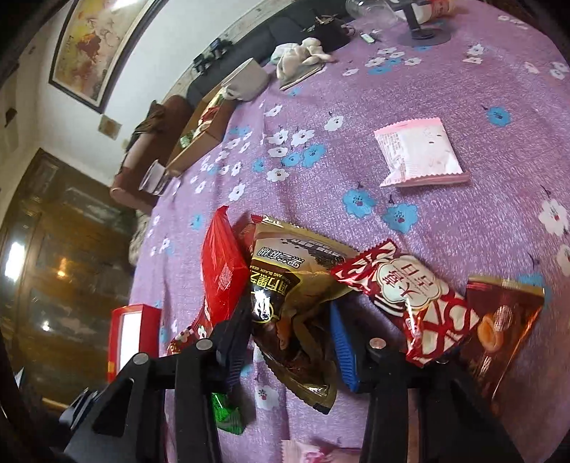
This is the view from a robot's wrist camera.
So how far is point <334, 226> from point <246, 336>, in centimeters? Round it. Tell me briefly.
The distance from point <334, 226> to point <246, 336> is 9 centimeters.
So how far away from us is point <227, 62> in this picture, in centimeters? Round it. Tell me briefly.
Looking through the camera, point <227, 62> is about 107 centimeters away.
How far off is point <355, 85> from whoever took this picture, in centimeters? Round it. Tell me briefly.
The z-distance from the camera to point <355, 85> is 19 centimeters.
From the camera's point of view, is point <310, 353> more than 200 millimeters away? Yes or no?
No.
